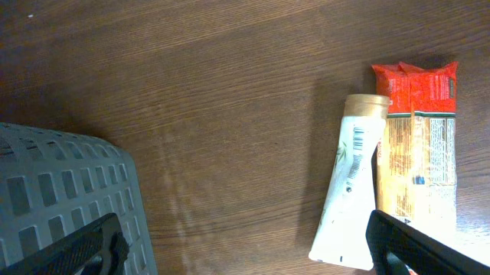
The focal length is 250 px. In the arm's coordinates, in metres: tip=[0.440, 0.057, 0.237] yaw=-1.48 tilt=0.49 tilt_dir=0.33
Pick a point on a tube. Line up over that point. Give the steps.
Tube: pixel (339, 247)
Spot straight below the gripper: (268, 167)
Gap right in the image ≈ 0.090 m
Gap up in the image ≈ -0.098 m
Image right, in the arm's axes = (cos(yaw), sin(yaw)) = (cos(-1.48), sin(-1.48)) = (0.091, -0.996)
Image up, in the arm's axes = (-sin(yaw), cos(yaw)) = (0.996, 0.091)
Move = gap right * image right + gap up * image up = 0.090 * (0.091, -0.996) + (-0.098) * (0.996, 0.091) = (-0.089, -0.099) m
Target = tip + move = (0.440, 0.057) + (-0.089, -0.099) = (0.351, -0.042) m
Distance to move = sqrt((-0.089)^2 + (-0.099)^2) = 0.133 m
Lined up before the move (within 0.02 m)? 0.133 >= 0.02, so no
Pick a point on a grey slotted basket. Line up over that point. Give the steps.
Grey slotted basket: pixel (69, 178)
Spot straight below the gripper: (268, 167)
Gap right in the image ≈ -0.172 m
Gap up in the image ≈ -0.001 m
Image right, in the arm's axes = (cos(yaw), sin(yaw)) = (cos(-1.48), sin(-1.48)) = (0.091, -0.996)
Image up, in the arm's axes = (-sin(yaw), cos(yaw)) = (0.996, 0.091)
Move = gap right * image right + gap up * image up = -0.172 * (0.091, -0.996) + (-0.001) * (0.996, 0.091) = (-0.017, 0.171) m
Target = tip + move = (0.440, 0.057) + (-0.017, 0.171) = (0.423, 0.228) m
Distance to move = sqrt((-0.017)^2 + 0.171^2) = 0.172 m
Lined up before the move (within 0.02 m)? 0.172 >= 0.02, so no
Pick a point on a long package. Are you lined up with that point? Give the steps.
Long package: pixel (417, 180)
Spot straight below the gripper: (268, 167)
Gap right in the image ≈ 0.174 m
Gap up in the image ≈ -0.009 m
Image right, in the arm's axes = (cos(yaw), sin(yaw)) = (cos(-1.48), sin(-1.48)) = (0.091, -0.996)
Image up, in the arm's axes = (-sin(yaw), cos(yaw)) = (0.996, 0.091)
Move = gap right * image right + gap up * image up = 0.174 * (0.091, -0.996) + (-0.009) * (0.996, 0.091) = (0.007, -0.174) m
Target = tip + move = (0.440, 0.057) + (0.007, -0.174) = (0.447, -0.117) m
Distance to move = sqrt(0.007^2 + (-0.174)^2) = 0.174 m
Lined up (within 0.02 m)? 0.174 >= 0.02, so no
